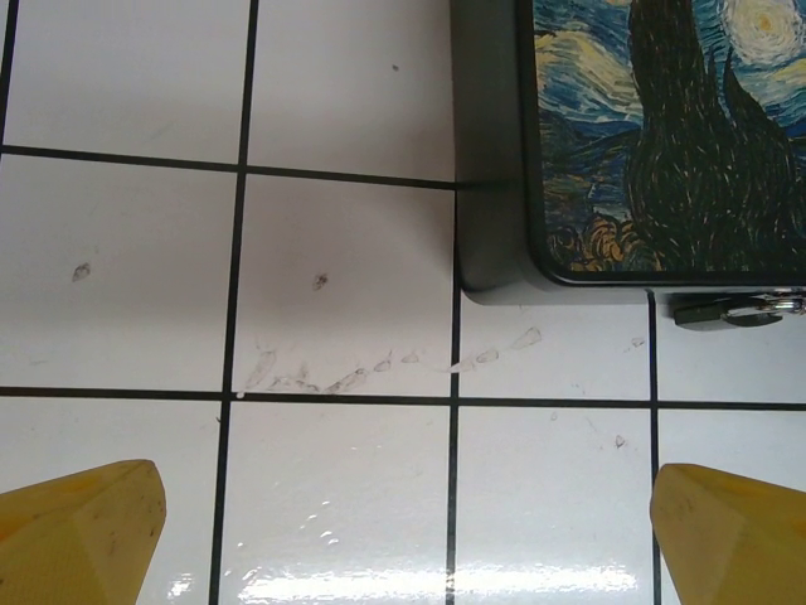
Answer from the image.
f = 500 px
1. Is the arm lined up on the dark matte box at (x=491, y=189), give or take 0.02 meters?
No
2. The dark matte box at (x=491, y=189) — depth?
0.181 meters
3. What is the fingertip distance to the padlock at (x=741, y=308)?
0.181 meters
